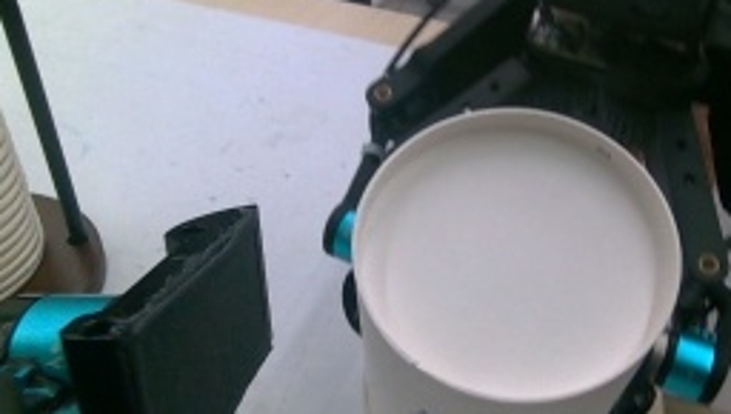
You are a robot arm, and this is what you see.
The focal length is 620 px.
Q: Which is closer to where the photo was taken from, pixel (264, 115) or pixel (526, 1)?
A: pixel (526, 1)
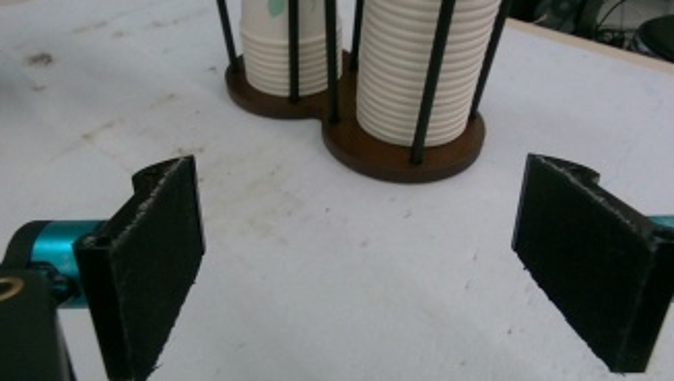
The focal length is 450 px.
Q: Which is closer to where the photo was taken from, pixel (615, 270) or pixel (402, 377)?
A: pixel (615, 270)
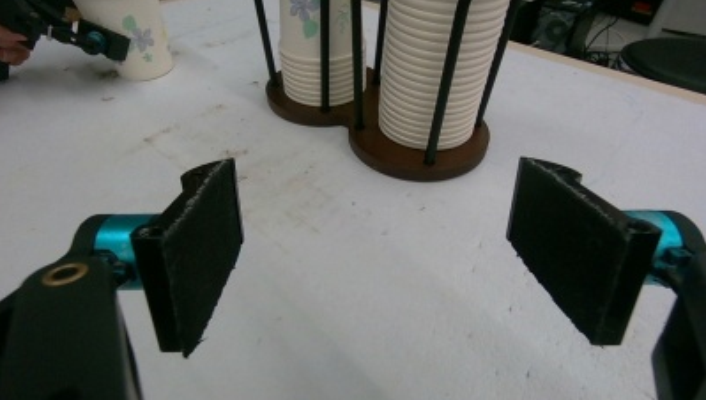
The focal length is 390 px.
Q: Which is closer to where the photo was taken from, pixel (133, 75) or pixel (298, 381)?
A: pixel (298, 381)
